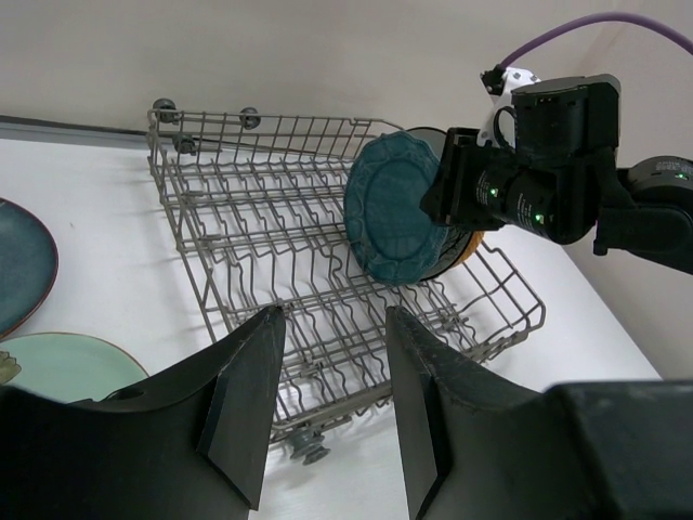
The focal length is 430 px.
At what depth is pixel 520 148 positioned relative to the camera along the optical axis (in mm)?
321

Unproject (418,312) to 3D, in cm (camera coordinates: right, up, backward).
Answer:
(9.9, -6.7, -61.2)

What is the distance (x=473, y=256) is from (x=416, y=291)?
17.3cm

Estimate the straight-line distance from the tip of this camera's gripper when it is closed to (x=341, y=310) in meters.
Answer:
0.418

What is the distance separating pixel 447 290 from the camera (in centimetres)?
66.3

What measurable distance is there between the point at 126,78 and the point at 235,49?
155 millimetres

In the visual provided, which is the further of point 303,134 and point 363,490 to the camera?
point 303,134

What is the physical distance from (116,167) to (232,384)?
596 millimetres

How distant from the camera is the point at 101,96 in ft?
1.917

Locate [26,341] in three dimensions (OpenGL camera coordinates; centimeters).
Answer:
(-29.7, -6.9, -38.5)

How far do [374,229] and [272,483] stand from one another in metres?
0.350

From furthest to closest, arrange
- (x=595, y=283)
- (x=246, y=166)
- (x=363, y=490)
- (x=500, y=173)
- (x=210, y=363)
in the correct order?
(x=595, y=283) → (x=246, y=166) → (x=363, y=490) → (x=500, y=173) → (x=210, y=363)

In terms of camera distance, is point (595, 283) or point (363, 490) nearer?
point (363, 490)

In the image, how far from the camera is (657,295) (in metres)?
0.766

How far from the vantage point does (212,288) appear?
1.590 ft

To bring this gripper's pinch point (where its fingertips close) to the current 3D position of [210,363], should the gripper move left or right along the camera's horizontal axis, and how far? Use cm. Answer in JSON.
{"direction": "left", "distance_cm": 2.4}

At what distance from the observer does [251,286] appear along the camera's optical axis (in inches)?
20.93

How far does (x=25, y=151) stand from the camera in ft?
1.769

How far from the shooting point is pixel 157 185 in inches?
22.60

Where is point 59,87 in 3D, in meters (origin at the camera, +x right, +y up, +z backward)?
(-0.386, 0.238, -0.557)

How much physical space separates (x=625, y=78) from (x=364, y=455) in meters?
0.829

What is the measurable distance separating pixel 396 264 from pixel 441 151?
0.158m

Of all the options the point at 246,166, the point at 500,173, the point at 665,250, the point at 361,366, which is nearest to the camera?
the point at 665,250

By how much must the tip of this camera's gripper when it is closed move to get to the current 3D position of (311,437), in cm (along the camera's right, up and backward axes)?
(-2.6, -12.5, -19.9)

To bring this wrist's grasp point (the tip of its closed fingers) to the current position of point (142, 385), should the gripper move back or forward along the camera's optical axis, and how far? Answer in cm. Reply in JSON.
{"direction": "back", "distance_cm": 7.0}

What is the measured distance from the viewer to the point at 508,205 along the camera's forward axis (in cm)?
35.4

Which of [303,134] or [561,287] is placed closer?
[303,134]
